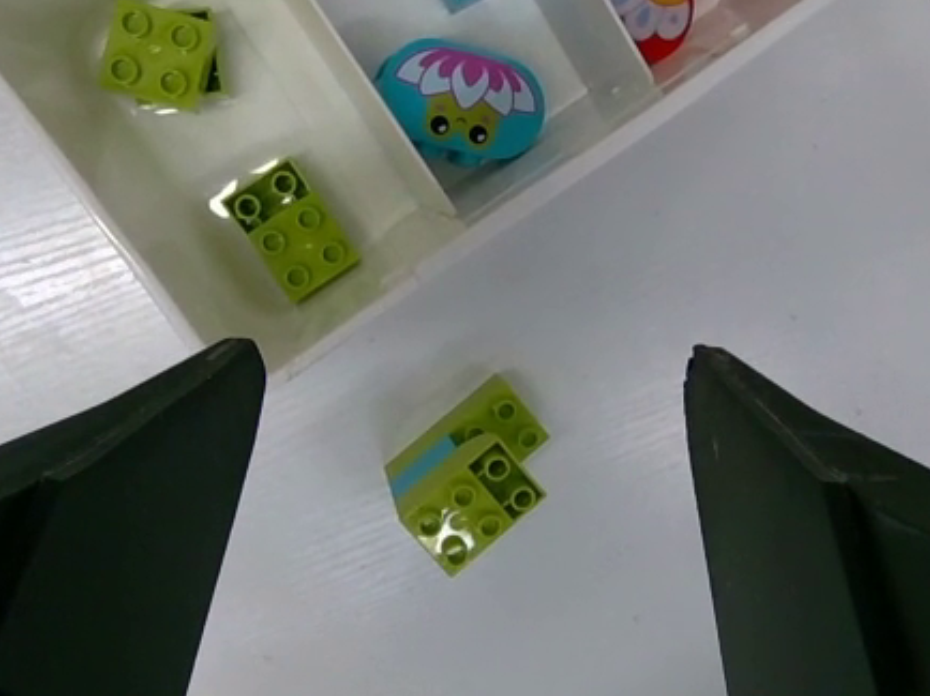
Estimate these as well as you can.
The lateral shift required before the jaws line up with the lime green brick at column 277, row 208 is 7.9 cm to the left.
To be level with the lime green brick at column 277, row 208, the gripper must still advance 14.2 cm.
